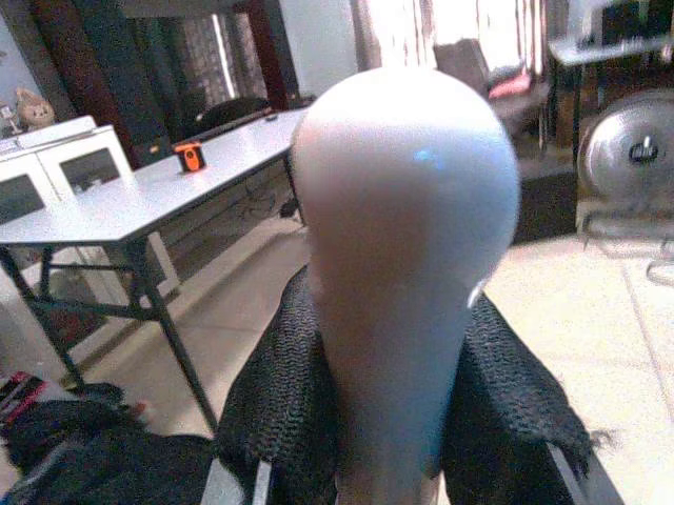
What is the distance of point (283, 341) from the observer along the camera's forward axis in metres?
0.067

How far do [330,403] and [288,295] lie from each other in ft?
0.069

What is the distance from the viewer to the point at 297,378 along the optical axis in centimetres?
6.4

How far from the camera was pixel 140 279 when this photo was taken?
3.057 ft

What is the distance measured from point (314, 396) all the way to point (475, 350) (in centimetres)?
2.5

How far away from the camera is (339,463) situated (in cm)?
7.1

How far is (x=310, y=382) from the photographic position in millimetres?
64

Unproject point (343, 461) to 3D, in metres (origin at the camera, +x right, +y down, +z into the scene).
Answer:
(0.000, 0.035, 0.072)

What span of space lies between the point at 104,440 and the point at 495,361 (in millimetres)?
1167

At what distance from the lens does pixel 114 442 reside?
98.3 cm

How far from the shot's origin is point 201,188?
1.058 metres

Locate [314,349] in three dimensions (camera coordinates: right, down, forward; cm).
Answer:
(-0.4, 1.5, 6.6)

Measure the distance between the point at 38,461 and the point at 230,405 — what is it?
1.210 metres

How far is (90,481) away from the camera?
0.888 m

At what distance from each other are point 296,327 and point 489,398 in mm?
30

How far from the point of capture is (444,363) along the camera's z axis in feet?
0.190

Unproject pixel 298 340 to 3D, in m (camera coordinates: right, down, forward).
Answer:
(-0.007, 0.014, 0.066)
